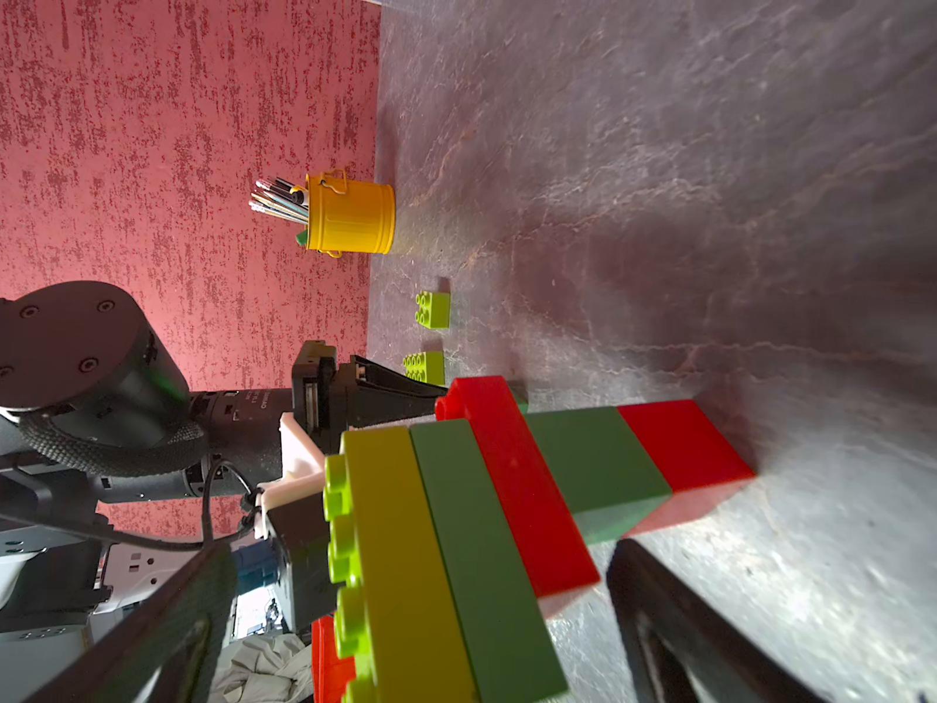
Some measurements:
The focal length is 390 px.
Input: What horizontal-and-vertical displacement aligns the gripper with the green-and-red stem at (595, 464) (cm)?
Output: 5.6 cm right; 0.1 cm up
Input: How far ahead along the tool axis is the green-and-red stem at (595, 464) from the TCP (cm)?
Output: 3.3 cm
